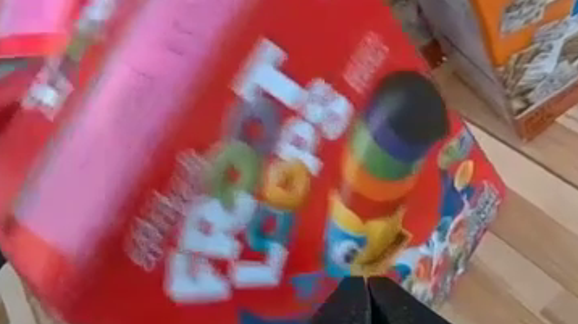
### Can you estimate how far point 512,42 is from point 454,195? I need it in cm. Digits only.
4.2

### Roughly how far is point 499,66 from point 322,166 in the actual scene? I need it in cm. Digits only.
7.3

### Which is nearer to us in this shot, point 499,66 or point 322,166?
point 322,166

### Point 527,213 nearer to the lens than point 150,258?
Nope.

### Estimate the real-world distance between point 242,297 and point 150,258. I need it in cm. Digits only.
2.1

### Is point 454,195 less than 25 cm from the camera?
Yep.

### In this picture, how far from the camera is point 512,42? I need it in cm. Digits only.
13.6

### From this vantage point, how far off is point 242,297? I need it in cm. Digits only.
9.4

